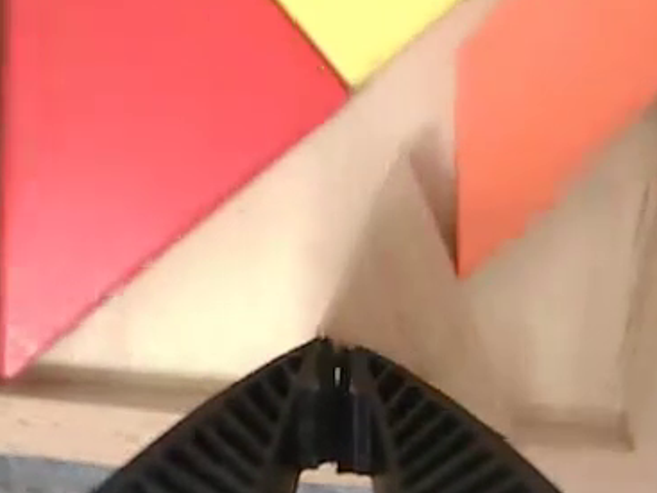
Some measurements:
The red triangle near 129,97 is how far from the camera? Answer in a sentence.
It's 12.0 cm away.
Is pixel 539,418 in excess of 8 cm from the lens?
yep
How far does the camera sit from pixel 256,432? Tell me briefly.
Roughly 10.5 cm from the viewpoint.
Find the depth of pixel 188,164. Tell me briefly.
About 12.0 cm.
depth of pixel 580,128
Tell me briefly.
11.5 cm.
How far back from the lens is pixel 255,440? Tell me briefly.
Maybe 10.3 cm.
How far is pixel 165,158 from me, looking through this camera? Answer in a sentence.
Its depth is about 12.1 cm.
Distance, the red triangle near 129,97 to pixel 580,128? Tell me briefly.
Roughly 6.6 cm.
